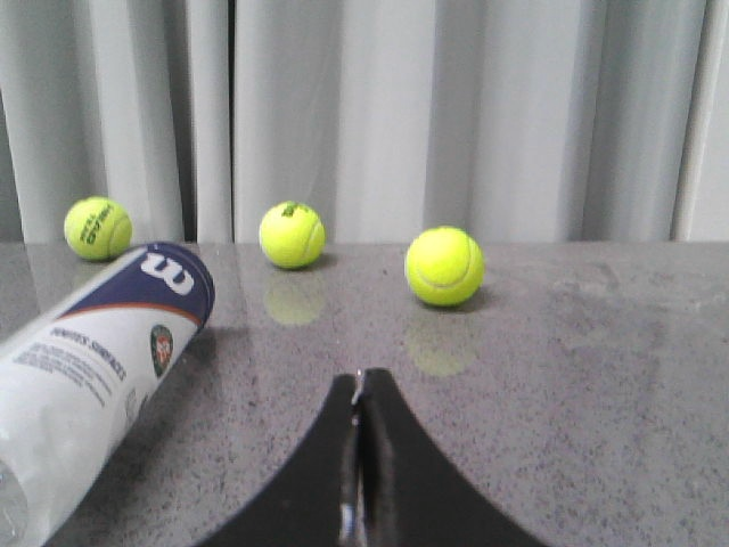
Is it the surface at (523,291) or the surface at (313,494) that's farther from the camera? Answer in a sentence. The more distant is the surface at (523,291).
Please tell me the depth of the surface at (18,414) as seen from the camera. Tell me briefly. Somewhere near 0.218 m.
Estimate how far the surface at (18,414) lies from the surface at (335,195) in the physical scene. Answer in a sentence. It comes to 0.500 m.
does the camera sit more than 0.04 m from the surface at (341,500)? yep
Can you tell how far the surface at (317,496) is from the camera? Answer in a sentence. I'd say 0.071 m.
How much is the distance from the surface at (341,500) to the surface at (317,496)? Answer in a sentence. My estimate is 0.003 m.
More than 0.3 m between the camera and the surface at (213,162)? yep
